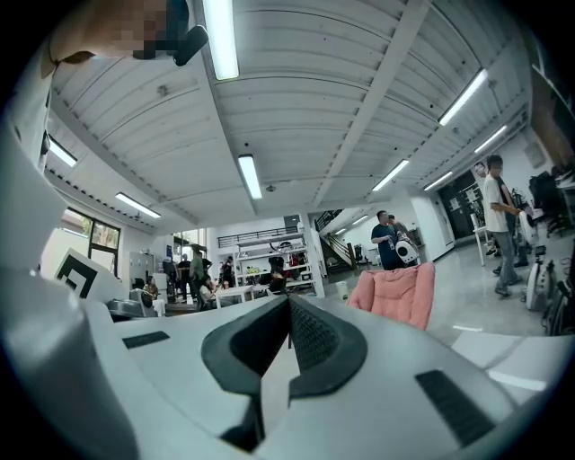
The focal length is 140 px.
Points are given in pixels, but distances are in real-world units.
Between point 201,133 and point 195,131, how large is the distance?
0.091 metres

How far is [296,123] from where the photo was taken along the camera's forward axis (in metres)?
1.671

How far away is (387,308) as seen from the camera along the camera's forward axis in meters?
0.771

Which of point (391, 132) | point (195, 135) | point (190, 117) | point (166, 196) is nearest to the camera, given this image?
point (190, 117)

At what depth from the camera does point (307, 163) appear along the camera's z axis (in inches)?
101.54

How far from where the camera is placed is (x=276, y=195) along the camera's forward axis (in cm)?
353.6

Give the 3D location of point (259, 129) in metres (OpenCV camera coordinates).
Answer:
(-0.439, -1.378, 1.672)

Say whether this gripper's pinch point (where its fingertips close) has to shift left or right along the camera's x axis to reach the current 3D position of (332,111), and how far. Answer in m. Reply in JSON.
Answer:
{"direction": "right", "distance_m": 0.605}

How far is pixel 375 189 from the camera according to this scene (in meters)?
3.052

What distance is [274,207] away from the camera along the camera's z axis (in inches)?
165.23

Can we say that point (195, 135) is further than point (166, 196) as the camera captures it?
No

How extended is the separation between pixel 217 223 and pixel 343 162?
3.764 metres

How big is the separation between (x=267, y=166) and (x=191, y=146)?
1346mm

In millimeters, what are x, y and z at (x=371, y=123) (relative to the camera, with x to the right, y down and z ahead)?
(1320, -1675, 1696)

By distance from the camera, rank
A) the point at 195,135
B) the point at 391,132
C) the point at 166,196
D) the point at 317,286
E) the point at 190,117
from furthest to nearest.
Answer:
the point at 317,286, the point at 166,196, the point at 391,132, the point at 195,135, the point at 190,117

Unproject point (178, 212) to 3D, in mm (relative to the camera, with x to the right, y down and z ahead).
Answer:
(-2905, -369, 2948)

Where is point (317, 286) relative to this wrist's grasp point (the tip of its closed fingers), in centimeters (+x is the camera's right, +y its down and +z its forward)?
(74.4, 154.4, 333.2)

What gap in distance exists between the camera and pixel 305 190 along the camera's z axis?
3.580 m

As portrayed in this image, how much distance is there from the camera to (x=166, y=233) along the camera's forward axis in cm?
365.0

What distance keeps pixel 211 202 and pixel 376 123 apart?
3905 millimetres

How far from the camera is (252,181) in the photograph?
7.227 ft

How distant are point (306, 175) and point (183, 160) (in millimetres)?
2439

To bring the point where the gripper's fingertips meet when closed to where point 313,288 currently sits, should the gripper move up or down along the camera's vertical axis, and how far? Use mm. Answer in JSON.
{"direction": "down", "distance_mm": 1691}

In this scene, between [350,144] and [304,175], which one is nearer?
[350,144]

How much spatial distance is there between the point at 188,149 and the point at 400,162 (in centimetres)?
379.0

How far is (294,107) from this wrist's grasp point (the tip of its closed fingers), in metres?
2.066

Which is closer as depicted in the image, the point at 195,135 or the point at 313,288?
the point at 195,135
